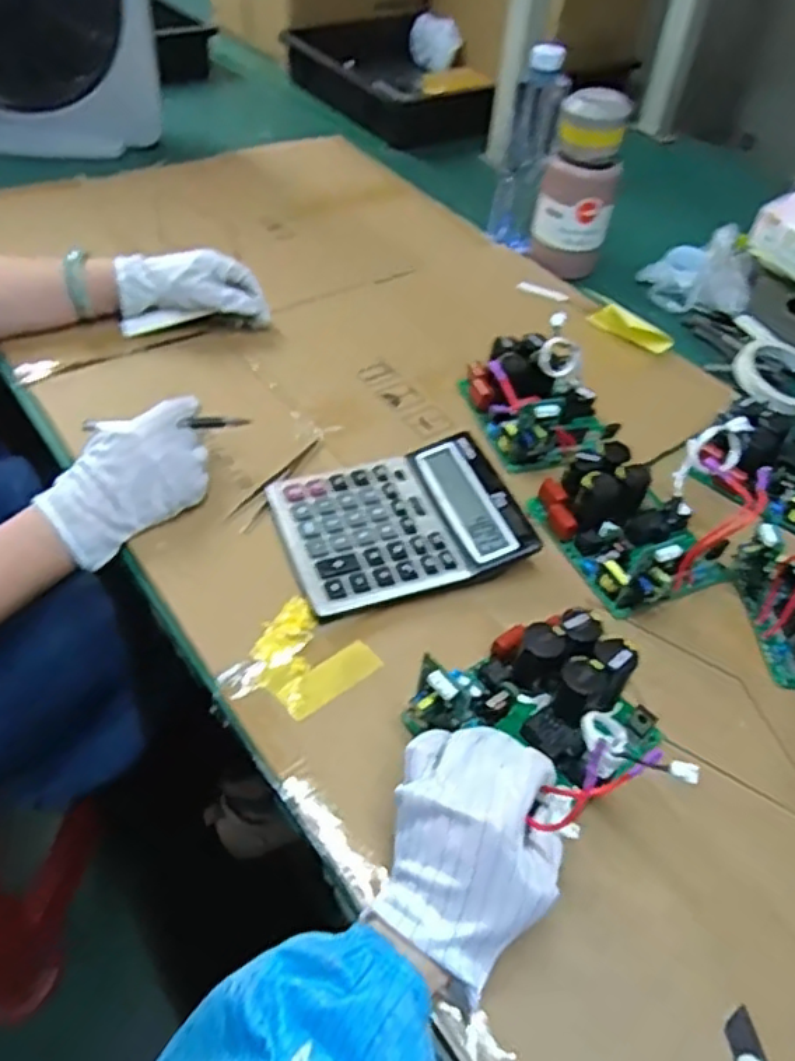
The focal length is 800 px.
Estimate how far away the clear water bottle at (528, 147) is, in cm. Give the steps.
Endpoints: (555, 43), (503, 245)
Real span ≈ 25.5 cm
Span in the image = sqrt((555 - 503)^2 + (245 - 43)^2) = 209 px
Depth = focal length * real span / span in the image = 800 * 25.5 / 209 = 97.6 cm
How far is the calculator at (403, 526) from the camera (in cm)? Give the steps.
Endpoints: (286, 555), (511, 495)
Real span ≈ 18.8 cm
Span in the image = sqrt((511 - 286)^2 + (555 - 495)^2) = 233 px
Depth = focal length * real span / span in the image = 800 * 18.8 / 233 = 64.5 cm
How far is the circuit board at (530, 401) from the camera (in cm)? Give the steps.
Endpoints: (500, 335), (560, 463)
Real span ≈ 13.2 cm
Span in the image = sqrt((560 - 500)^2 + (463 - 335)^2) = 141 px
Depth = focal length * real span / span in the image = 800 * 13.2 / 141 = 74.9 cm
